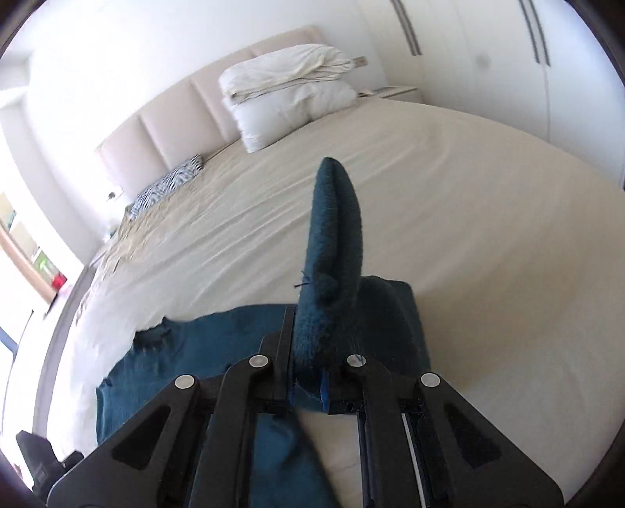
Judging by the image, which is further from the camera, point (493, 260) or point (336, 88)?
point (336, 88)

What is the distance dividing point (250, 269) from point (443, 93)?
175.2 cm

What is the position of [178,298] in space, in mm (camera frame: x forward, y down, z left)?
(505, 102, 296)

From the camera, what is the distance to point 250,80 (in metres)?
0.837

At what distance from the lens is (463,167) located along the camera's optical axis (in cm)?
42.0

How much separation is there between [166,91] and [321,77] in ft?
3.715

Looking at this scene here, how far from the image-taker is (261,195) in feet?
2.245

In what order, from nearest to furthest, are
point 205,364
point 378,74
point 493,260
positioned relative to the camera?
point 493,260 → point 205,364 → point 378,74

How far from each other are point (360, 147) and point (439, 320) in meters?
0.553

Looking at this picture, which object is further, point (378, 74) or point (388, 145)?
point (378, 74)

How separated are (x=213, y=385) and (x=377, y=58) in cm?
232.3

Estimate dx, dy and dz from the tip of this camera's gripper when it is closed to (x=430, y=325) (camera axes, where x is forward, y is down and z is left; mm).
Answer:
(122, 47, -145)

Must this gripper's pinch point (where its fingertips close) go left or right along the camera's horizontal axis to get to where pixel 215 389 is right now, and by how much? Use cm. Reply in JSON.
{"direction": "left", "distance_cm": 3.2}

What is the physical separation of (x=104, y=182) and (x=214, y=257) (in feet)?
5.964

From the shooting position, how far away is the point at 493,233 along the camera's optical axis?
29.2 cm

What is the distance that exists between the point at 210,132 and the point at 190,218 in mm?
961

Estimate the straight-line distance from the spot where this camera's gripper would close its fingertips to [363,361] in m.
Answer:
0.052

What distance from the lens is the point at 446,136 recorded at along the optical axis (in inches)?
20.90

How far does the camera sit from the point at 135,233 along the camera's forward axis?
1076 mm

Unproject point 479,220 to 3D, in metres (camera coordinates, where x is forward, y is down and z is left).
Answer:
(0.320, -0.055, -0.281)

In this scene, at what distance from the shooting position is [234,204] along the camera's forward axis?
729mm

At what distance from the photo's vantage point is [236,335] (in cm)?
35.3

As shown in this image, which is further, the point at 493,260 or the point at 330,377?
the point at 493,260

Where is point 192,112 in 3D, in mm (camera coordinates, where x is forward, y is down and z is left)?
(1324, -966, 772)

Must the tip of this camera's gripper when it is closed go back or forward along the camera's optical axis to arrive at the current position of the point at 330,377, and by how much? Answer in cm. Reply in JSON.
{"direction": "back", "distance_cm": 5.2}

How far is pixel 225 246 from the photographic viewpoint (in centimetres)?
57.1

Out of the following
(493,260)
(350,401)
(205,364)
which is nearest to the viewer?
(350,401)
